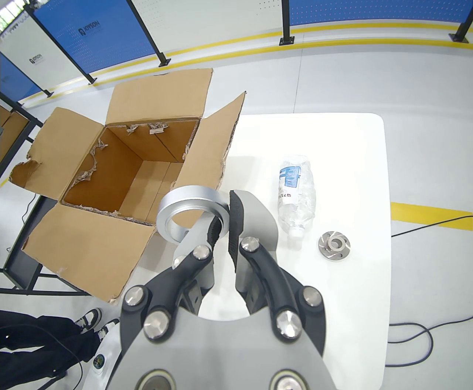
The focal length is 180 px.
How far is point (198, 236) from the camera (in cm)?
10.0
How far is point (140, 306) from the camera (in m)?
0.065
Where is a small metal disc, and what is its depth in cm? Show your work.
Position in the image: (333, 246)
Edges: (324, 256), (344, 235)
Size in the image = sqrt((344 - 324)**2 + (256 - 235)**2) = 29 px
Actual size ~ 5.8 cm
Distance from the camera = focal length * actual size / size in the image = 180 * 5.8 / 29 = 36.0 cm
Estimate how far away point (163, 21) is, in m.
1.729
